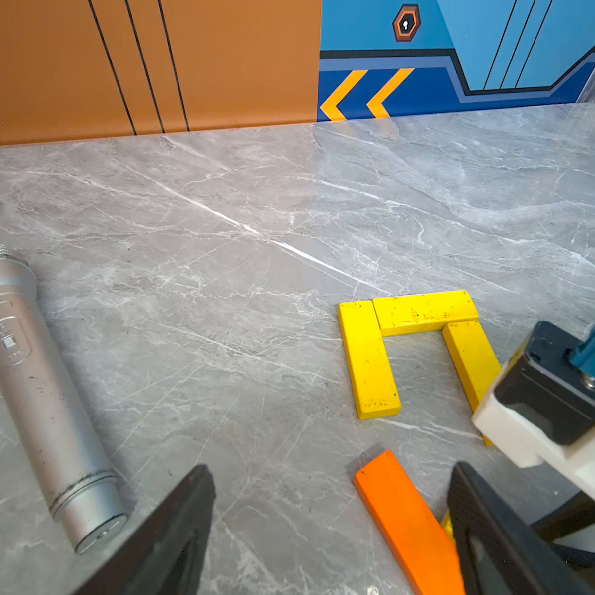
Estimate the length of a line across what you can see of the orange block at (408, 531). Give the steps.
Actual span ~ 3.2 cm
Edges: (387, 544), (435, 517)
Apparent span = sqrt((435 - 387)**2 + (544 - 517)**2) = 55 px
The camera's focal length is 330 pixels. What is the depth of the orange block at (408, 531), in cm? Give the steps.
Depth = focal length * actual span / apparent span = 330 * 3.2 / 55 = 19.2 cm
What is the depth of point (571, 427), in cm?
12.2
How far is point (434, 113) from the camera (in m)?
0.575
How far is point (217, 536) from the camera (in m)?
0.193
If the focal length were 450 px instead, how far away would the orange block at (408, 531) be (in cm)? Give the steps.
Depth = focal length * actual span / apparent span = 450 * 3.2 / 55 = 26.2 cm
